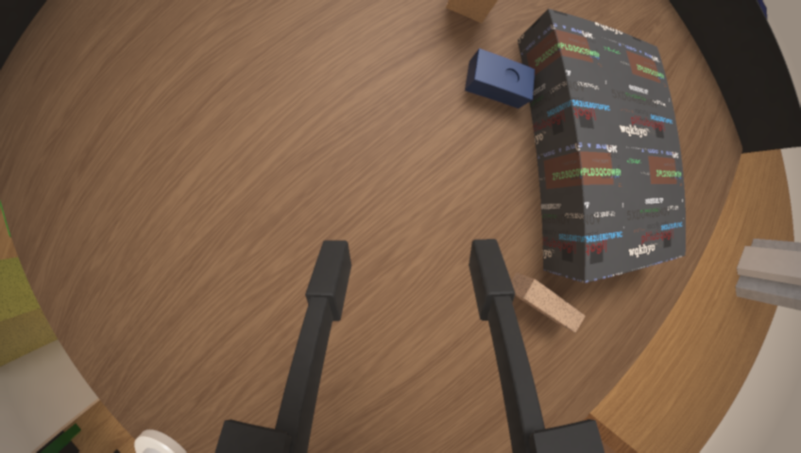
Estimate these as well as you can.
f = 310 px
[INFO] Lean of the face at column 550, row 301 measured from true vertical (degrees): 90°
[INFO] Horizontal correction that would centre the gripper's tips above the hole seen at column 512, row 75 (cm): 19.4 centimeters
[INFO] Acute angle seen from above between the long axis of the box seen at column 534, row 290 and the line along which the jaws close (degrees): 33°
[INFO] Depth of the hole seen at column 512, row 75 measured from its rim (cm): 0.4 centimeters
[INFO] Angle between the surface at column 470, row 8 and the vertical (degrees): 0°
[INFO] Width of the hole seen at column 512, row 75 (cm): 1.6 centimeters
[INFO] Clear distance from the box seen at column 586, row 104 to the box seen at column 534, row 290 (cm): 1.8 centimeters
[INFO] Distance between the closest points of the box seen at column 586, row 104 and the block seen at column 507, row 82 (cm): 0.5 centimeters
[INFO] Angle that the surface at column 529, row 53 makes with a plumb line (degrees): 0°
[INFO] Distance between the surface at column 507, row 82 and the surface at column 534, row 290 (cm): 19.7 centimeters
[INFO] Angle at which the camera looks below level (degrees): 82°
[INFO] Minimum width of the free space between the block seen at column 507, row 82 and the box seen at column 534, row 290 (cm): 17.1 centimeters
